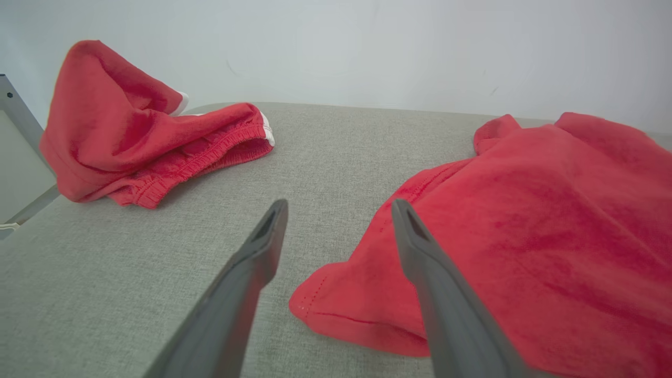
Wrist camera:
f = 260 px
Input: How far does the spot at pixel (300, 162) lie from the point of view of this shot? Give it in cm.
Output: 27.6cm
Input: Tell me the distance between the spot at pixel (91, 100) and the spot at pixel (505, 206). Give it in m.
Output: 0.343m
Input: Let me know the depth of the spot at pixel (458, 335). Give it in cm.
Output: 6.1cm
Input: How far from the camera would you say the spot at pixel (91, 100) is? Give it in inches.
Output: 8.1in
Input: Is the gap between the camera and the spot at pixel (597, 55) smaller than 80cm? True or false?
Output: true
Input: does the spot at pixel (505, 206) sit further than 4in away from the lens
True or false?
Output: true
